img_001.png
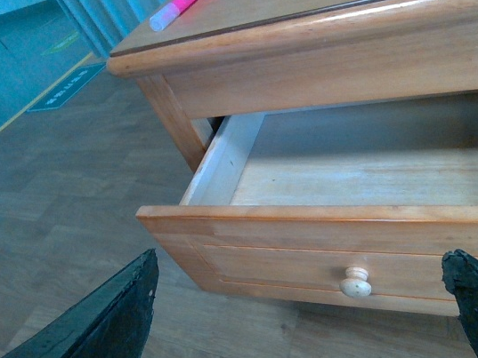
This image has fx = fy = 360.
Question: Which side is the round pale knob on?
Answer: Right

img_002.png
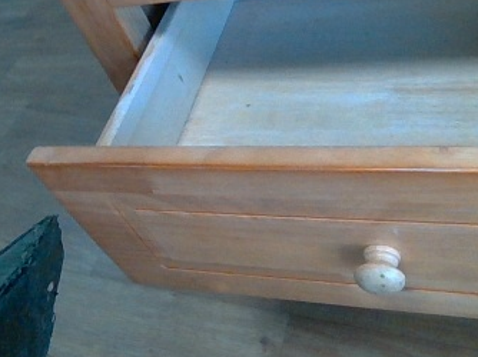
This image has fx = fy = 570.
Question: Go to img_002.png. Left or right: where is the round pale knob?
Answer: Right

